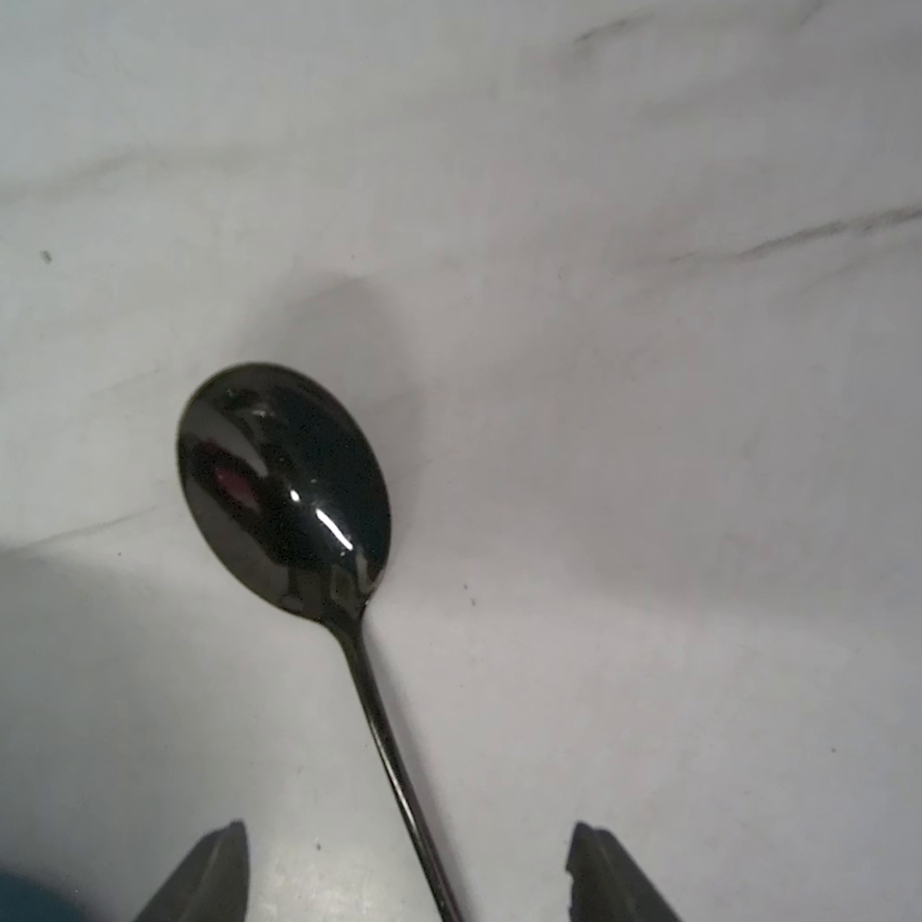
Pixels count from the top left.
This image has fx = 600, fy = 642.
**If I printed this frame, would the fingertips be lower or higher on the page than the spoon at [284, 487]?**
lower

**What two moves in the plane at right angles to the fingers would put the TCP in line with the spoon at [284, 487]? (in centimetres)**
left by 2.3 cm and up by 4.5 cm

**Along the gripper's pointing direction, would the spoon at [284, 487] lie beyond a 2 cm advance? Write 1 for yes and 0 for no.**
1

